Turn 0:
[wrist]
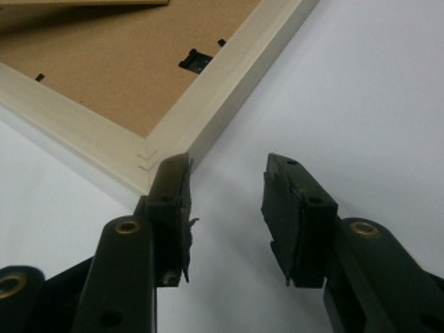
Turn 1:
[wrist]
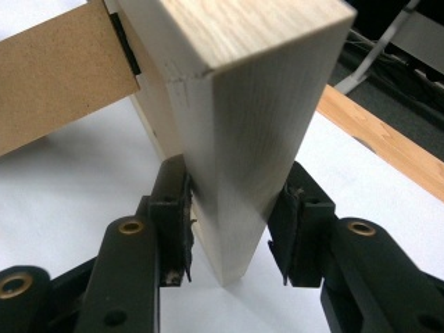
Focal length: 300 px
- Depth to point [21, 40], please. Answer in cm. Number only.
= 15.3
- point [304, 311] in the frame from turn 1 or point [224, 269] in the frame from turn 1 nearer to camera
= point [224, 269] in the frame from turn 1
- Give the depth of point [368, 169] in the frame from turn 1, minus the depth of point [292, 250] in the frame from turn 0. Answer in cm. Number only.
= 24.4
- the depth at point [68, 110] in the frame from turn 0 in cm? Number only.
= 16.5
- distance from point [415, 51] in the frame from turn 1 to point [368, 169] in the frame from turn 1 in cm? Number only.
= 141.3
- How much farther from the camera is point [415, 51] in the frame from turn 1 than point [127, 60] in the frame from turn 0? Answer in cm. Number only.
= 123.9
